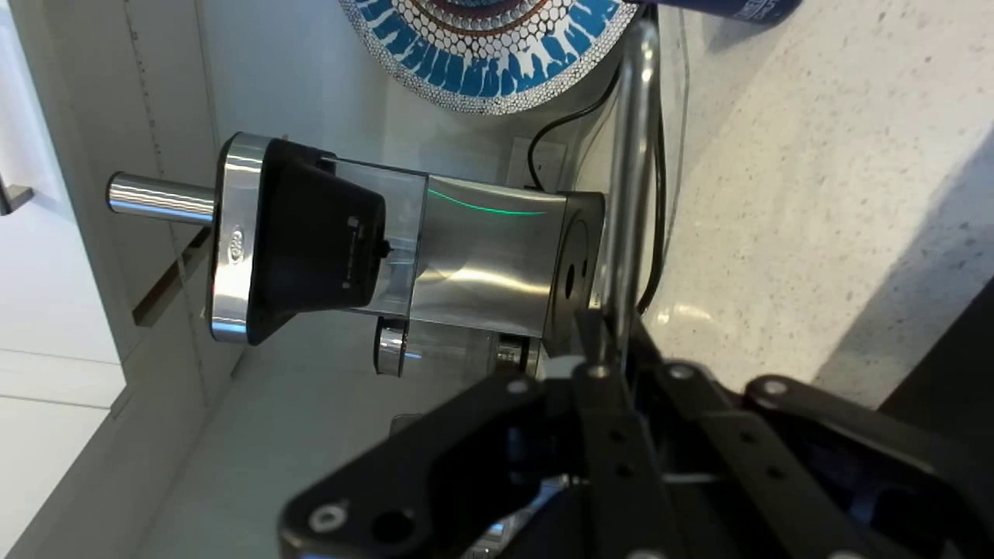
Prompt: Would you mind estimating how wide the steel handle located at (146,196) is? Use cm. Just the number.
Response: 3.0

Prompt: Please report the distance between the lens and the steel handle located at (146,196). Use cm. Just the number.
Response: 44.8

